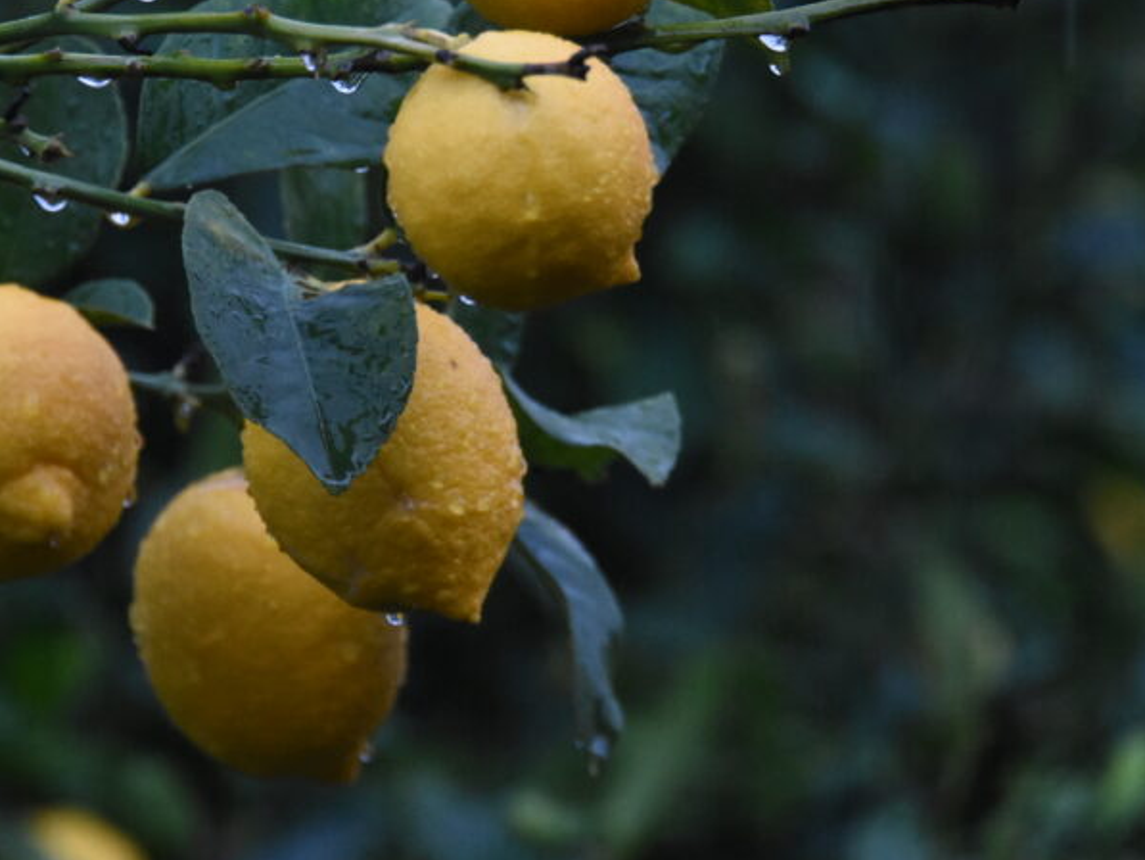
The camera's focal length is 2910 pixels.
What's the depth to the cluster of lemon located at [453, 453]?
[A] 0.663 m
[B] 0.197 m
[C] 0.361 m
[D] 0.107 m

A

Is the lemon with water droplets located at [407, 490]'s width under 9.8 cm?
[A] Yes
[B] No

A

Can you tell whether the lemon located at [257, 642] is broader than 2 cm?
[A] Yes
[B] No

A

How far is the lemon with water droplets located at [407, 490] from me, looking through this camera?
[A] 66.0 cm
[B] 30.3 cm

A

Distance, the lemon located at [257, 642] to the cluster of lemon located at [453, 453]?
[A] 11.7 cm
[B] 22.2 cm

A

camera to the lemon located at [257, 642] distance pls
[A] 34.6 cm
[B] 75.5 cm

B

